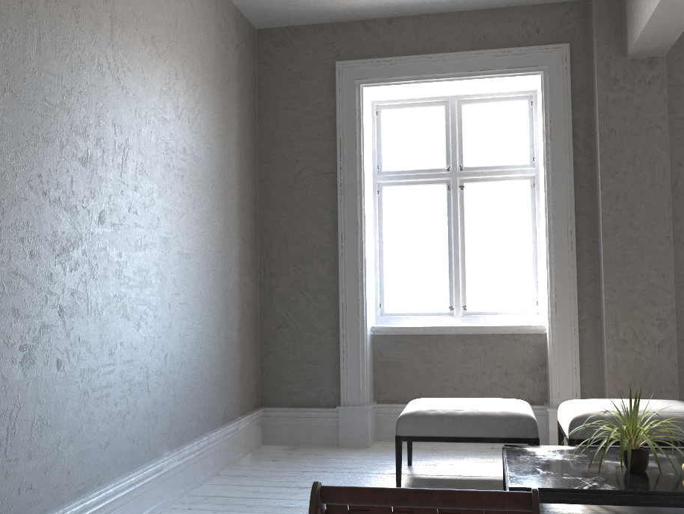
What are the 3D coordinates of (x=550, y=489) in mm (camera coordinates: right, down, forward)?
(904, 1010, 2805)

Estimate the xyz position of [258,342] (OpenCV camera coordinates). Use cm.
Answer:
(-65, 67, 521)

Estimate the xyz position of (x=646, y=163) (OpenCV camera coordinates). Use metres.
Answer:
(2.11, -0.65, 4.47)

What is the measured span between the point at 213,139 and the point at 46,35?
5.59ft

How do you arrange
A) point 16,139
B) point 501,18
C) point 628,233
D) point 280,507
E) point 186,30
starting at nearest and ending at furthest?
point 16,139 < point 280,507 < point 186,30 < point 628,233 < point 501,18

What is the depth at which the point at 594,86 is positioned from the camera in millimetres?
4676

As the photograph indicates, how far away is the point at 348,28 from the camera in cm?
520

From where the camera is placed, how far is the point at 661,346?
4385 millimetres

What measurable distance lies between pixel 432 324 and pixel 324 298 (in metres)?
0.91

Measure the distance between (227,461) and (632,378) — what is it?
282 cm

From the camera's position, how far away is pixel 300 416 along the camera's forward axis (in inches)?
200

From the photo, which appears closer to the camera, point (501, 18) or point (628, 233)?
point (628, 233)

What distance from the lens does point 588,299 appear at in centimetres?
470

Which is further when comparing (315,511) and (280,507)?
(280,507)

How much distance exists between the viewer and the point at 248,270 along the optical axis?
16.6 feet

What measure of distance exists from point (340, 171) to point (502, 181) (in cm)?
131

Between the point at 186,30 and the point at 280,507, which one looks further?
the point at 186,30

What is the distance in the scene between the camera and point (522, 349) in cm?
498

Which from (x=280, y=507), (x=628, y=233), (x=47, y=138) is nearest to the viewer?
(x=47, y=138)

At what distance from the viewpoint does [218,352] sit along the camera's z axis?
444cm

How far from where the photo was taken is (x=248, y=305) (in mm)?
5024

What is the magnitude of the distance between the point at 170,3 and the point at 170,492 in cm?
279

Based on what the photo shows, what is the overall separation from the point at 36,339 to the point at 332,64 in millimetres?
3322
